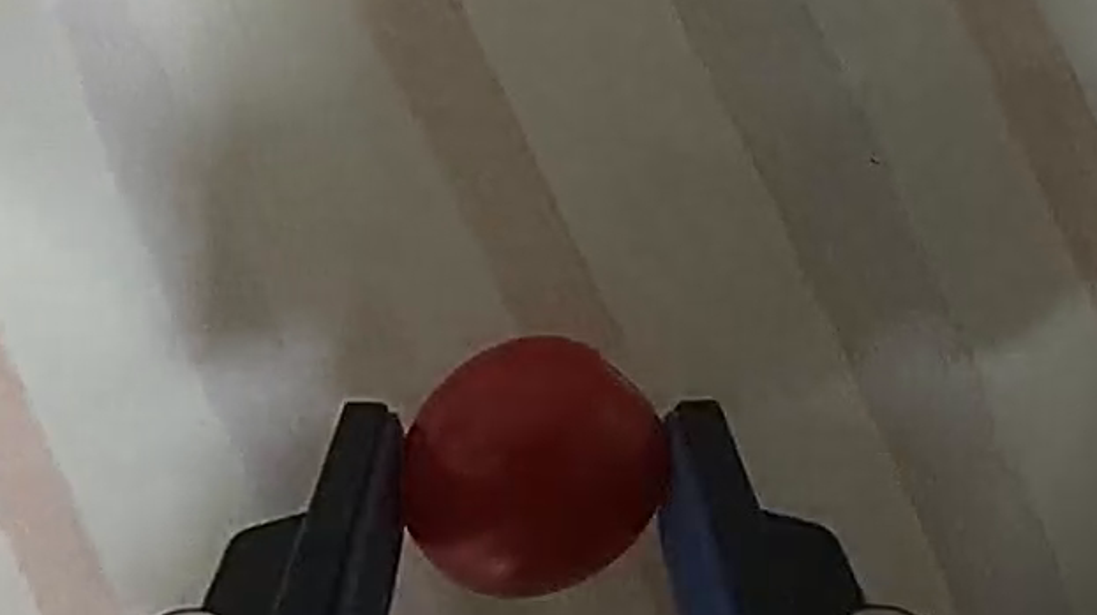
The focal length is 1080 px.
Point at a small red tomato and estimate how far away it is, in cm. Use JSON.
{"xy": [529, 464], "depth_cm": 11.2}
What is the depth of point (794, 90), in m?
0.151
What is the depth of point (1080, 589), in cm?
14.2
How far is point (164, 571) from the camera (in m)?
0.141
